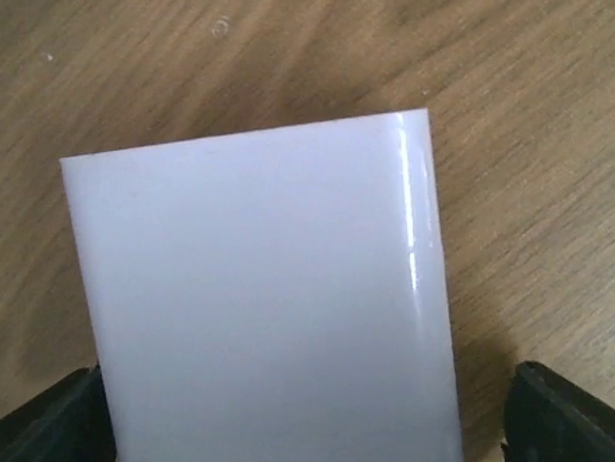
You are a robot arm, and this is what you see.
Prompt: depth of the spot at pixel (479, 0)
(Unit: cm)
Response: approximately 8.8 centimetres

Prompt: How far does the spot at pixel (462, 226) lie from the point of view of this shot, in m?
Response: approximately 0.095 metres

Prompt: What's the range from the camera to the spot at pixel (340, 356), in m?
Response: approximately 0.070 metres

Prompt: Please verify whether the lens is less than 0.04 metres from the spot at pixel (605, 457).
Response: no

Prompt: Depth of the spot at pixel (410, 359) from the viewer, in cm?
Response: approximately 7.0 centimetres

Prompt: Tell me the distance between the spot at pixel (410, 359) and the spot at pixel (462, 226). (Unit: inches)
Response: approximately 1.3 inches

